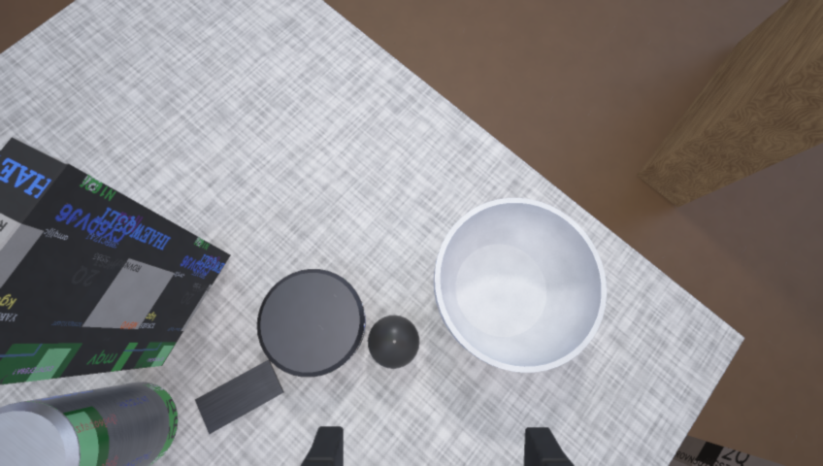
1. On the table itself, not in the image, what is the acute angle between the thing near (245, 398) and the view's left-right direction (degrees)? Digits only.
29
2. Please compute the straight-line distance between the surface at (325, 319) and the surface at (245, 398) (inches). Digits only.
4
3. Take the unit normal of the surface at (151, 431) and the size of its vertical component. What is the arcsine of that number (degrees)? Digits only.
0
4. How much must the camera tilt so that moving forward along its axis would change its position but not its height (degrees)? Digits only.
75
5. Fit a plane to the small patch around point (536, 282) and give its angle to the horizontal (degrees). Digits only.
0
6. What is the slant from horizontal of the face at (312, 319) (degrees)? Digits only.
0
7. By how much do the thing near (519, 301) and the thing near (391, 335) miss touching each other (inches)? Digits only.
1
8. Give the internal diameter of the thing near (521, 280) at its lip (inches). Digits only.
5
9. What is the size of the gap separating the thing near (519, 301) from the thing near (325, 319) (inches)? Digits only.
2
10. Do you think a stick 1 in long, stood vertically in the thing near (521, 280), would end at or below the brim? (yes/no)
yes
